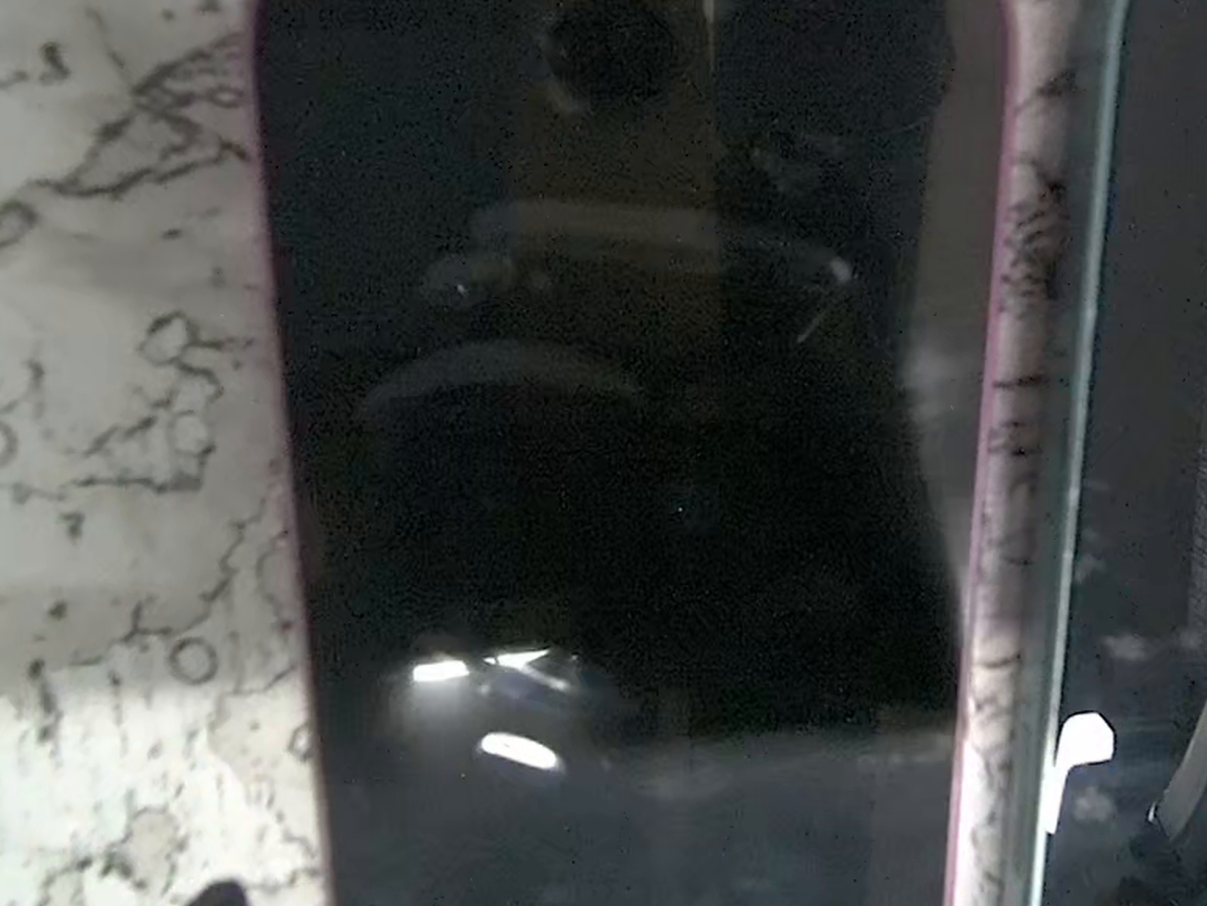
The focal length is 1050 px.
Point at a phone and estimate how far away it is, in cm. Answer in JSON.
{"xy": [635, 143], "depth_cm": 9.9}
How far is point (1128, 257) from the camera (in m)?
0.107
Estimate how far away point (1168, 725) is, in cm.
12.1
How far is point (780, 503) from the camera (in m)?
0.110
